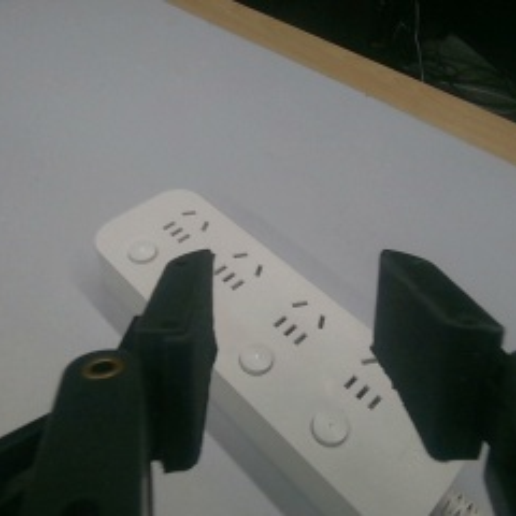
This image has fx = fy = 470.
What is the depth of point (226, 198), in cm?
31.2
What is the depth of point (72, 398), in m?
0.06
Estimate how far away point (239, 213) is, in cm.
30.3
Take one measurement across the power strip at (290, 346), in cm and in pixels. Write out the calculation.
True size ≈ 7.0 cm
Edges: (224, 409), (335, 304)
Size in pixels = √((335 − 224)² + (409 − 304)²) = 153 px
